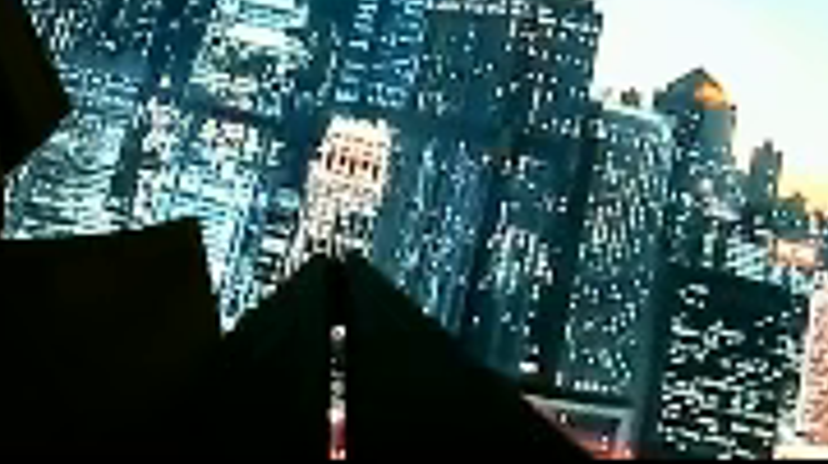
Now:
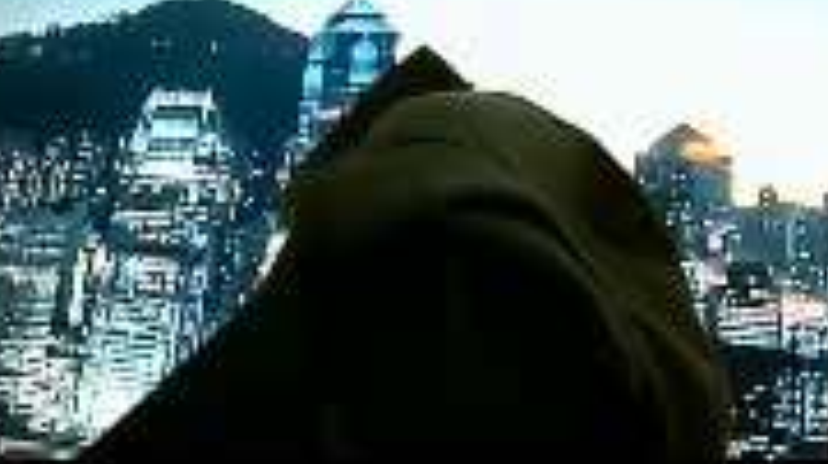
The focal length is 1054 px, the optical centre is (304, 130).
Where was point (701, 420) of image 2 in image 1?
on the gripper
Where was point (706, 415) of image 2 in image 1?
on the gripper
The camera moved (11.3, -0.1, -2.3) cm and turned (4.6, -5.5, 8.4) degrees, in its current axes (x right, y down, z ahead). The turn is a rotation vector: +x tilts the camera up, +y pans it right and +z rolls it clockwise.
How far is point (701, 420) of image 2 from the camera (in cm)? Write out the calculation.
Same point in image 1: it moves with the camera, so can't triangulate
Estimated depth ≈ 13.2 cm
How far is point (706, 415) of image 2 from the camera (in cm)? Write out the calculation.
Same point in image 1: it moves with the camera, so can't triangulate
Estimated depth ≈ 13.1 cm
